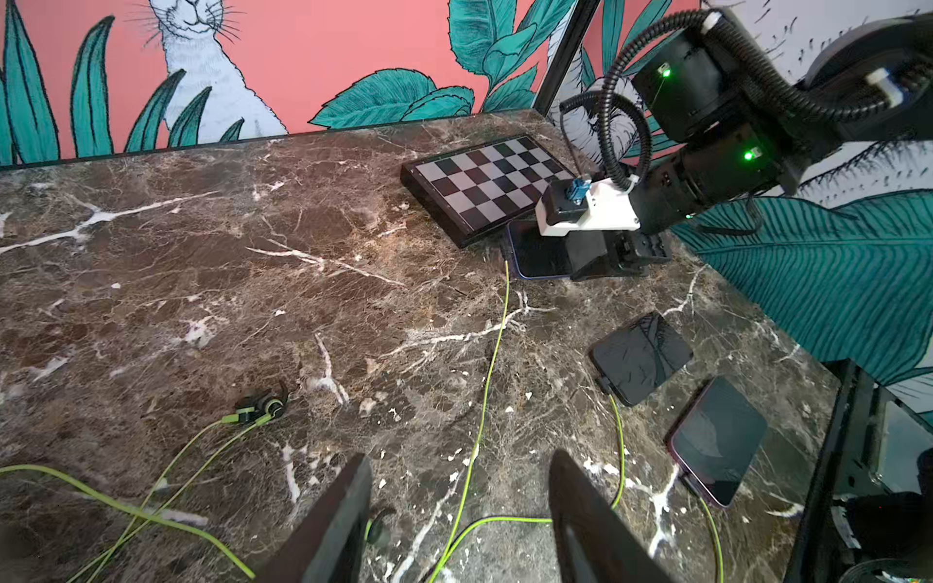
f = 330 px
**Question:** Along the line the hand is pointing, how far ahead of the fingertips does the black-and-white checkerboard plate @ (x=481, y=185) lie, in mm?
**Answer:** 425 mm

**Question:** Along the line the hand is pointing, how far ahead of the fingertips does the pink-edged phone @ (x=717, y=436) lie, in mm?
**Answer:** 192 mm

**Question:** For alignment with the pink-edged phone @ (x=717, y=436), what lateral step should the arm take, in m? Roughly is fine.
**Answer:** 0.29 m right

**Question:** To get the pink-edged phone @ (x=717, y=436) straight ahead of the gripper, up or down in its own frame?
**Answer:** down

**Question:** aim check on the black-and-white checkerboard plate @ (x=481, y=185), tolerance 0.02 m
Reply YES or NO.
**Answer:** NO

